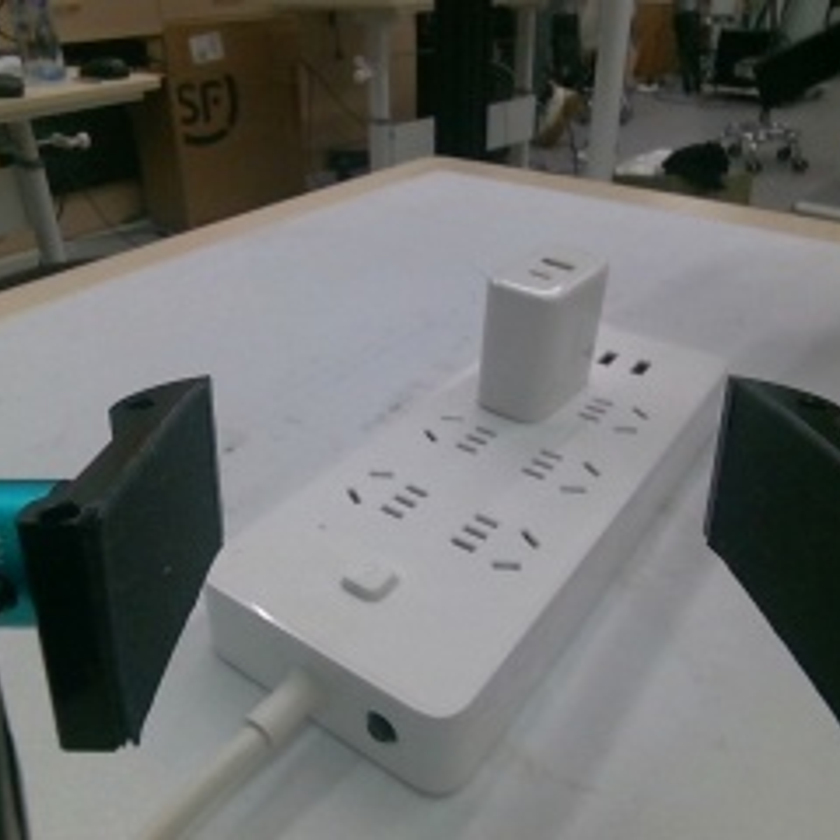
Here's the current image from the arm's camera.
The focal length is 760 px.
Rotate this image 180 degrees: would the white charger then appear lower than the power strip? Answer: yes
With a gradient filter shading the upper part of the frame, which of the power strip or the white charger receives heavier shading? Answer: the white charger
